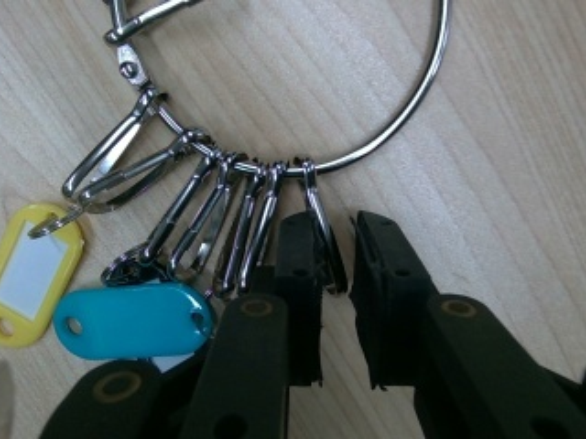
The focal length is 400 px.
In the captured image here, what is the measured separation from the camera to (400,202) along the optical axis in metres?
0.11

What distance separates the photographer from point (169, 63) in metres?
0.11

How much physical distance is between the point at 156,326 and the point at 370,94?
8.6 centimetres

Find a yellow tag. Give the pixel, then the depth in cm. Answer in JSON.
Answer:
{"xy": [28, 275], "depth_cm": 11.4}

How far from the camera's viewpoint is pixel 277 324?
66mm

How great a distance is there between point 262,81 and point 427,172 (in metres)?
0.05

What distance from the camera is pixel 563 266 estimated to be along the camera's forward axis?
0.11m

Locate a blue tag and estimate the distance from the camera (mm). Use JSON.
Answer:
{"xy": [134, 321], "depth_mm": 111}

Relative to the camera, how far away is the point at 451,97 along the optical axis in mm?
104

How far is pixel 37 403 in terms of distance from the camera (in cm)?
12.4

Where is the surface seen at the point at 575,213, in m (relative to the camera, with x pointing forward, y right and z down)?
(0.108, 0.078, -0.002)

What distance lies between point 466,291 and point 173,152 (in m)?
0.09

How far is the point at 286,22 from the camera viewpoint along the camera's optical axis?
10.3 cm

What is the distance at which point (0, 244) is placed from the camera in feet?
0.37

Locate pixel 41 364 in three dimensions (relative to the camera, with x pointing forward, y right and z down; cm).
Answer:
(12.2, -7.7, 4.5)

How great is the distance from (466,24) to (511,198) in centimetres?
4.8
